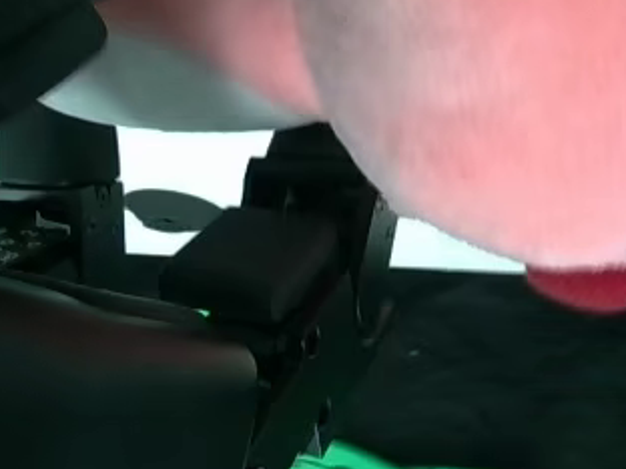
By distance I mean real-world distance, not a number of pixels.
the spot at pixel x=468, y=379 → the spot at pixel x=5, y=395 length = 76.5 cm
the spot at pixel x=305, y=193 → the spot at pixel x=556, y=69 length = 5.9 cm
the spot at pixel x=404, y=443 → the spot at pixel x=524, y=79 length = 76.5 cm
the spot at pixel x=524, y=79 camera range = 7.9 cm
